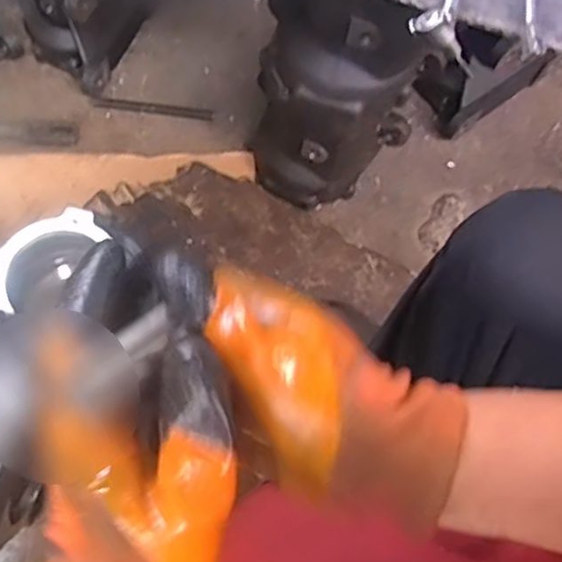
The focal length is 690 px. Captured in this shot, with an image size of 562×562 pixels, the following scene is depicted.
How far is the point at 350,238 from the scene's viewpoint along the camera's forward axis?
101.3 cm

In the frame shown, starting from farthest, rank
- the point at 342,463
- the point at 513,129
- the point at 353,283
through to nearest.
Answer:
the point at 513,129 > the point at 353,283 > the point at 342,463

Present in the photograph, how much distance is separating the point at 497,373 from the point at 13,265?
451 millimetres

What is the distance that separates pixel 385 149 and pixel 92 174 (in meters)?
0.442

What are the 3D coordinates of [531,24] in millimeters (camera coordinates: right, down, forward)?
(192, -200, 560)

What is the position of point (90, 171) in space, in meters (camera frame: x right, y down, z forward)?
(-0.284, -0.162, 0.987)

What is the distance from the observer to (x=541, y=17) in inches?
22.92

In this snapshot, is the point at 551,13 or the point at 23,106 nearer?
the point at 551,13

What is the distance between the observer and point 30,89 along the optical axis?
1.030 metres

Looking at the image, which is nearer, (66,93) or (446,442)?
(446,442)

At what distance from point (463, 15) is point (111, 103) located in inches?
24.67

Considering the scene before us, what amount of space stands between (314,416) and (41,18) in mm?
946

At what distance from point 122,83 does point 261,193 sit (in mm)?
300

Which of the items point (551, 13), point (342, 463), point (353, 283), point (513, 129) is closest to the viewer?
point (342, 463)

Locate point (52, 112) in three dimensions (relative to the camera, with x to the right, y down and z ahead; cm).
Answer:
(-35.6, -26.2, 102.7)

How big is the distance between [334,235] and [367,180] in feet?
0.373

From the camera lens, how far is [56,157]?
39.04 inches

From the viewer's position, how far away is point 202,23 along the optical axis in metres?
1.160

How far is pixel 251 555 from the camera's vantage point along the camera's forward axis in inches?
19.93

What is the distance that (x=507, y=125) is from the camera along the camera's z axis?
1.094 m

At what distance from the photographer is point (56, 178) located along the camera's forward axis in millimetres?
978

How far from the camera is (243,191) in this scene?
1.011m

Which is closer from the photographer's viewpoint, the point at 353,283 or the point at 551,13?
the point at 551,13
